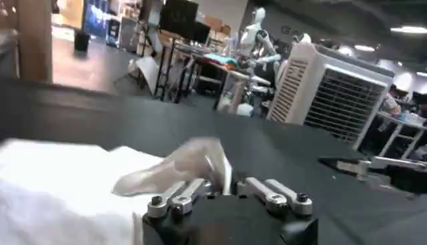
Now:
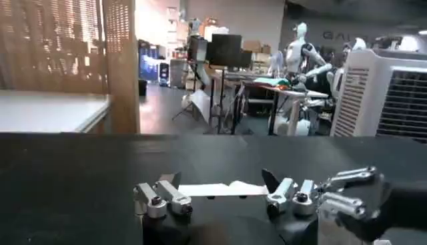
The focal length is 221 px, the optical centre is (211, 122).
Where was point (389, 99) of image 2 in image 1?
[318, 94]
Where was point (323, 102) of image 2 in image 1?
[266, 89]
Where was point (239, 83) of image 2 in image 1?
[189, 55]
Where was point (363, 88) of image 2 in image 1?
[300, 81]
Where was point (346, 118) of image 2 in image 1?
[281, 106]
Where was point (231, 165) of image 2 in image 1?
[134, 129]
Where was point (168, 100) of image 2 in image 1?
[113, 61]
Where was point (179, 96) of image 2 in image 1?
[126, 60]
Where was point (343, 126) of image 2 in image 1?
[277, 113]
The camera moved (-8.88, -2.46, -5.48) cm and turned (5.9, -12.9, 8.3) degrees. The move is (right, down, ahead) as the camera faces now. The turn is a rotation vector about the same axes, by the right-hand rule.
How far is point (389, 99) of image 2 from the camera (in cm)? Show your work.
Match in image 1: (318, 94)
Lens distortion: small
Corrected for the turn = (318, 94) rotated by (-5.9, 12.9, -8.3) degrees = (382, 93)
Disparity in x = 382 - 389 = -7 px, too small to triangulate
Depth ≈ 126.0 cm
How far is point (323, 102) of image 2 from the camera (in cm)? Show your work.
Match in image 1: (266, 89)
Lens distortion: small
Corrected for the turn = (266, 89) rotated by (-5.9, 12.9, -8.3) degrees = (317, 98)
Disparity in x = 317 - 323 = -6 px, too small to triangulate
Depth ≈ 194.5 cm
